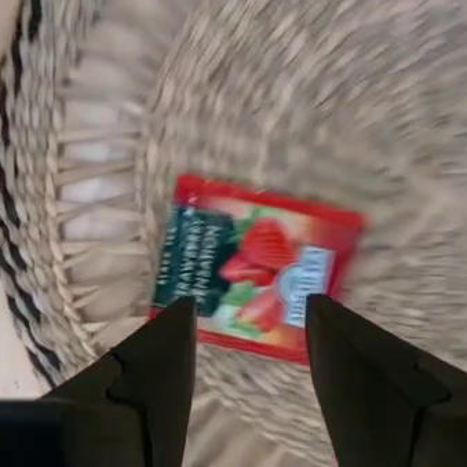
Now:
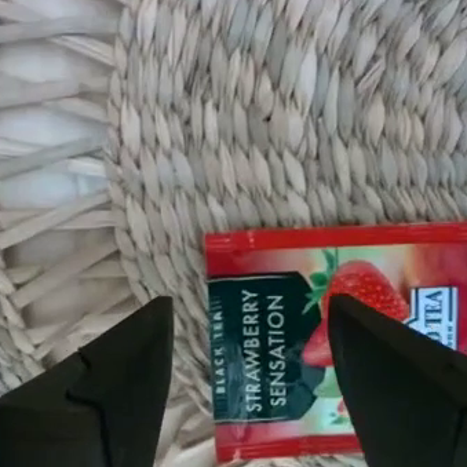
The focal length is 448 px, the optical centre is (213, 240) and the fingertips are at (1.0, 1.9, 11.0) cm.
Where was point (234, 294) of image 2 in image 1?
[187, 218]
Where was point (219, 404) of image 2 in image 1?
[159, 292]
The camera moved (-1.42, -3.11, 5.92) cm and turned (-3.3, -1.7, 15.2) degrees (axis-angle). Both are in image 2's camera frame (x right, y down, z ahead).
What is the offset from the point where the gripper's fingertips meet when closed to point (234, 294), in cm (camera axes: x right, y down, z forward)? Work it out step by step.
Same point in image 1: (187, 218)
Lens distortion: small
Corrected for the turn = (187, 218) rotated by (3.3, 1.7, -15.2) degrees = (192, 198)
Shift in y = 198 - 294 = -96 px
Pixels from centre = 198 - 240 = -42 px
Depth = (focal length × move down - pixels from centre × move ahead) / shift = (448 × (-3.11) - (-42) × 5.92) / (-96) = (-1393.28 - (-248.64)) / (-96) = -1144.64 / (-96) = 11.9 cm
Right of the camera = (x - centre x) × depth / focal length = (234 - 213) × 11.9 / 448 = 0.6 cm
Down from the camera = (y - centre y) × depth / focal length = (294 - 240) × 11.9 / 448 = 1.4 cm
From the fingertips = (right, down, depth) - fingertips = (0.6, 1.4, 11.9) - (1.0, 1.9, 11.0) = (-0.4, -0.5, 0.9) cm
If I closed now, would that point be between the fingertips? maybe
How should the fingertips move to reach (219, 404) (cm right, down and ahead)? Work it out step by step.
Same point in image 1: (159, 292)
Lens distortion: small
Corrected for the turn = (159, 292) rotated by (3.3, 1.7, -15.2) degrees = (185, 277)
Shift in y = 277 - 404 = -127 px
Pixels from centre = 277 - 240 = 37 px
Depth = (focal length × move down - pixels from centre × move ahead) / shift = (448 × (-3.11) - 37 × 5.92) / (-127) = (-1393.28 - 219.04) / (-127) = -1612.32 / (-127) = 12.7 cm
Right of the camera = (x - centre x) × depth / focal length = (219 - 213) × 12.7 / 448 = 0.2 cm
Down from the camera = (y - centre y) × depth / focal length = (404 - 240) × 12.7 / 448 = 4.6 cm
From the fingertips = (right, down, depth) - fingertips = (0.2, 4.6, 12.7) - (1.0, 1.9, 11.0) = (-0.8, 2.7, 1.7) cm
If I closed now, would that point be between the fingertips? no
